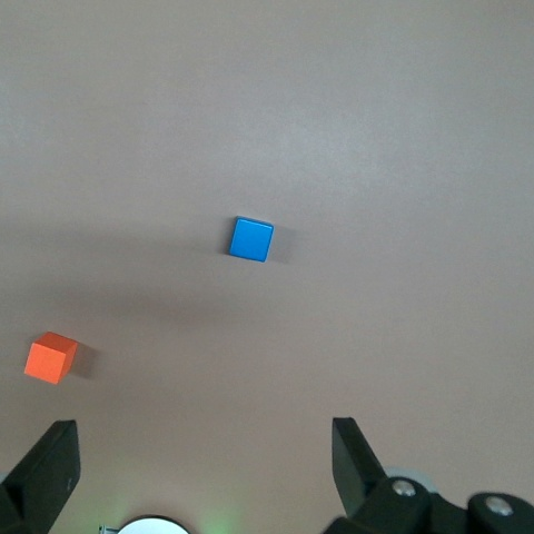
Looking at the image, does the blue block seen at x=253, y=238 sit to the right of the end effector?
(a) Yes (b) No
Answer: (a) Yes
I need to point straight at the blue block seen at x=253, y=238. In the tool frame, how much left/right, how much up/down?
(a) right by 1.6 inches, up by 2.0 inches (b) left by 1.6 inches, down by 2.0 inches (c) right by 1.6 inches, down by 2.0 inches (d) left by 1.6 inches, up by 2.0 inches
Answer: (a) right by 1.6 inches, up by 2.0 inches
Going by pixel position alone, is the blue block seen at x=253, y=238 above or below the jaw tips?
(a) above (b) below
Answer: (a) above
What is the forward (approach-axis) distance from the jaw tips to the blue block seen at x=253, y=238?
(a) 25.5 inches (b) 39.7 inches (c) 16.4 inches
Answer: (c) 16.4 inches
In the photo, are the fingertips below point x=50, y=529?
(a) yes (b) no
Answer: (b) no
